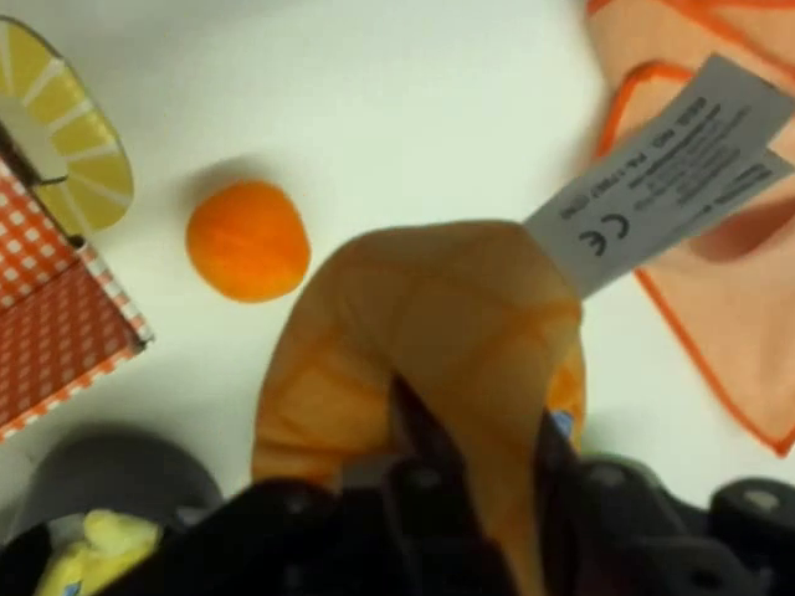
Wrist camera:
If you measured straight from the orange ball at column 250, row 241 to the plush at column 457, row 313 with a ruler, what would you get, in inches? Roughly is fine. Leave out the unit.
10
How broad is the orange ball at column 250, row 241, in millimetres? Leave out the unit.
53
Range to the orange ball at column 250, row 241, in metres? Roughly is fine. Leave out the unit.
0.40
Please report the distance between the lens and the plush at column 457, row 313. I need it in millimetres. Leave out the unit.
157
